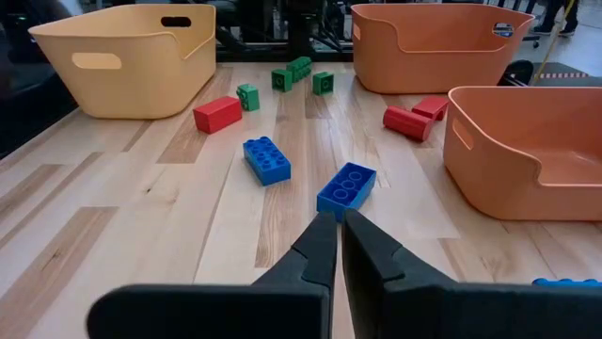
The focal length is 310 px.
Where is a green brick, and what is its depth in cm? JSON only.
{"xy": [247, 92], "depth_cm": 45.6}
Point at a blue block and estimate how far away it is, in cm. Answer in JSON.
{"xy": [343, 194], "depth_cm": 28.1}
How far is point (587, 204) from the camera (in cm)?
25.3
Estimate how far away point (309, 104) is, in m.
0.50
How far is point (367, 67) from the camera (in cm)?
51.7
